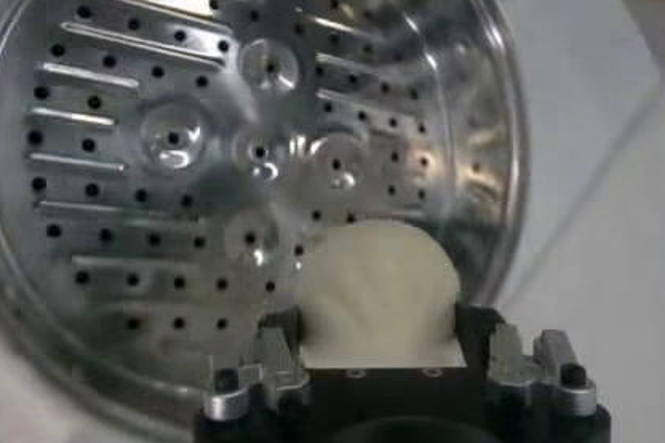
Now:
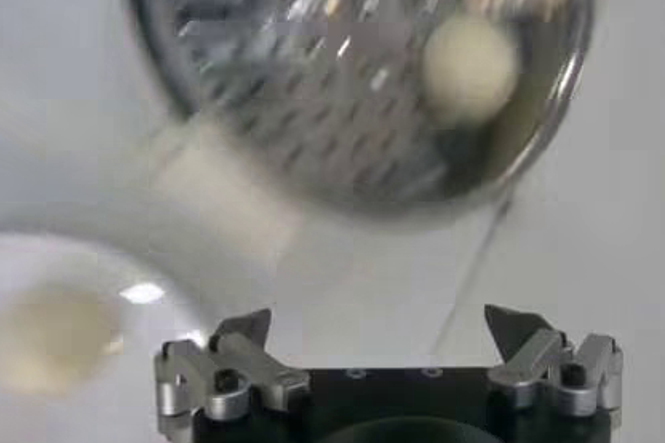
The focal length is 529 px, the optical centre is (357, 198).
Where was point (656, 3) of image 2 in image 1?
[627, 219]
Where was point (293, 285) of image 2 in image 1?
out of view
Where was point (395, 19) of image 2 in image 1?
[297, 191]
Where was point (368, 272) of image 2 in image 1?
out of view
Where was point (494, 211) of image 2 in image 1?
hidden
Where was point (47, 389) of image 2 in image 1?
out of view
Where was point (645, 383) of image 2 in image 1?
out of view
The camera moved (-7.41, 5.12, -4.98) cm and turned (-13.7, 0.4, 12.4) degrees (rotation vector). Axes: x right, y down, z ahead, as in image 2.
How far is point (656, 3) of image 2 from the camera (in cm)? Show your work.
Same point in image 1: (627, 219)
Lens distortion: small
With the camera's turn undone = (627, 219) rotated by (13.7, -0.4, -12.4) degrees = (615, 32)
Shift in x = 615 - 656 = -41 px
Pixels from centre = 615 - 357 = 258 px
Depth = (focal length · move right - pixels from centre · move ahead) / shift = (529 · (-7.41) - 258 · (-4.98)) / (-41) = (-3919.89 - (-1284.84)) / (-41) = -2635.05 / (-41) = 64.3 cm
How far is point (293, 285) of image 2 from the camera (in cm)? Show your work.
Same point in image 1: out of view, so can't triangulate
Depth by eye ≈ 51.5 cm
